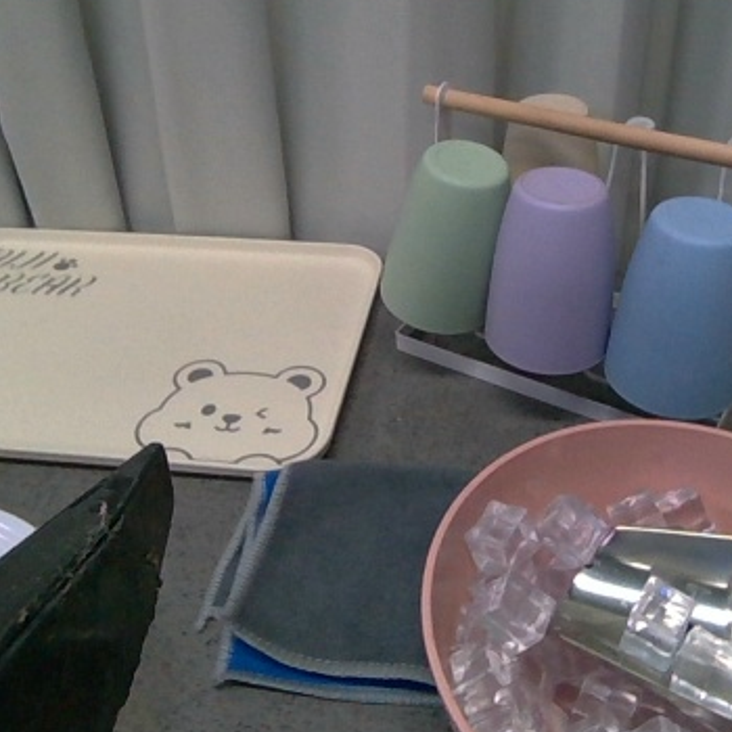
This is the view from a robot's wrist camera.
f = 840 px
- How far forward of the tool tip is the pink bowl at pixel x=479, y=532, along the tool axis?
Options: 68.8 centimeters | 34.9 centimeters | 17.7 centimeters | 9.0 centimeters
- 17.7 centimeters
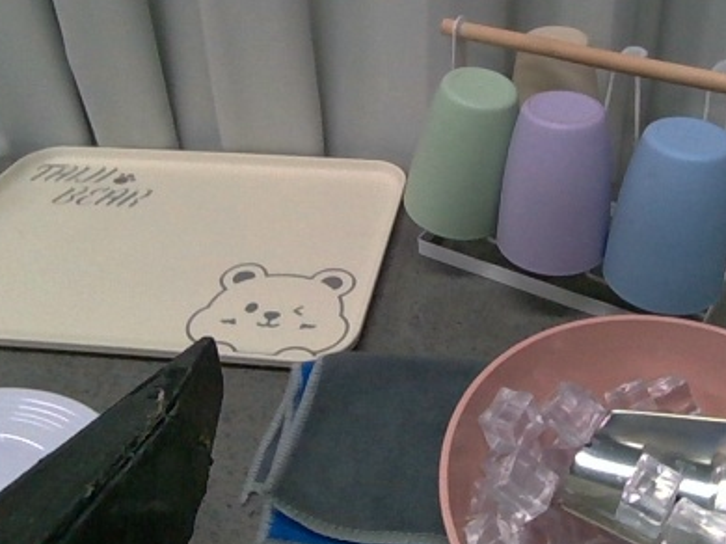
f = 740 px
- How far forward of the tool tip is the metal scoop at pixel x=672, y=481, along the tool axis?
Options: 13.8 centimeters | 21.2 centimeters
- 13.8 centimeters
